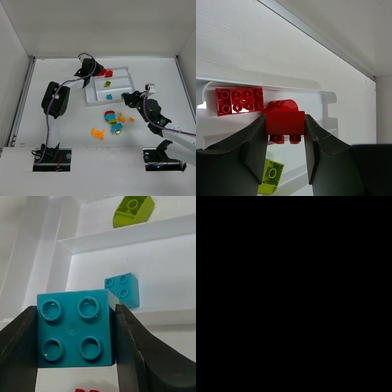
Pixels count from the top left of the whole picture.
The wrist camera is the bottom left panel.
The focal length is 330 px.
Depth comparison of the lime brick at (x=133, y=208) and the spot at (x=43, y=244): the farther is the spot at (x=43, y=244).
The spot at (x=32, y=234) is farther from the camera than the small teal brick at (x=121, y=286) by 5 in.
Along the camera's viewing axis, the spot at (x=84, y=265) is 16 in out.
